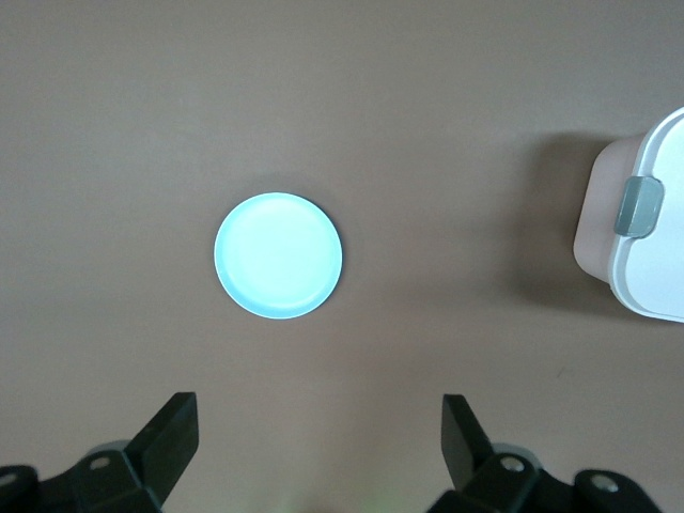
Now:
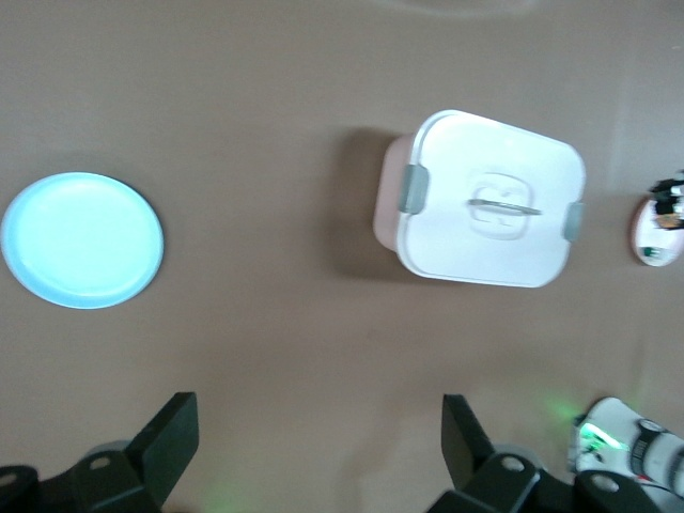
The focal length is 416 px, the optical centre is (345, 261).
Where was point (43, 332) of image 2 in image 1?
[239, 336]
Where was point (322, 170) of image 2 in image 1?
[512, 184]
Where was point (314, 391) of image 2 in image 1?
[489, 429]
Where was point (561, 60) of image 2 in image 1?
out of view
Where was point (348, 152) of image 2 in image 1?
[546, 162]
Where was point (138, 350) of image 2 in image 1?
[315, 361]
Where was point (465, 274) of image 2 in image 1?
out of view
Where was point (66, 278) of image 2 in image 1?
[259, 289]
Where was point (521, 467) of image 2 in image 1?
on the gripper
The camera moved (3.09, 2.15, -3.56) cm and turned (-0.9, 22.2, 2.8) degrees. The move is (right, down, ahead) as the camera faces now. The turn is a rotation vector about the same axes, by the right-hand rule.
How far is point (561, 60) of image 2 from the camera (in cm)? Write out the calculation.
In image 1: out of view, so can't triangulate
Depth ≈ 80.5 cm
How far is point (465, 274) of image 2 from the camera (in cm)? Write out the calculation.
In image 1: out of view, so can't triangulate
Depth ≈ 62.7 cm
